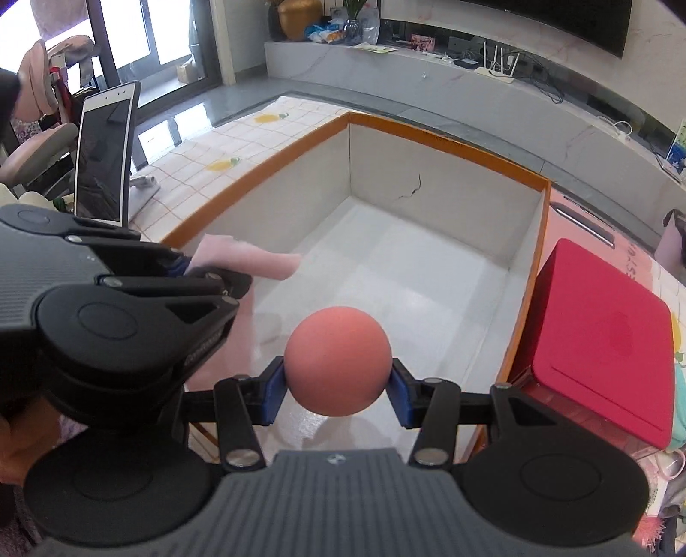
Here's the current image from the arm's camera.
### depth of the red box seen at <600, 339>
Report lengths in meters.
0.132 meters or so.

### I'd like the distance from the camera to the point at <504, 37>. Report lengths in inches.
Somewhere near 43.5 inches.

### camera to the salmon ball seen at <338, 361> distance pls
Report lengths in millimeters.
It's roughly 113 millimeters from the lens.

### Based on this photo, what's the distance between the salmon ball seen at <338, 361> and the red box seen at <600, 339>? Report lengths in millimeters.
It comes to 146 millimeters.

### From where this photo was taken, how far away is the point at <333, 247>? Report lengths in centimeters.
32.7 centimeters, roughly.

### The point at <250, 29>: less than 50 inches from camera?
No.

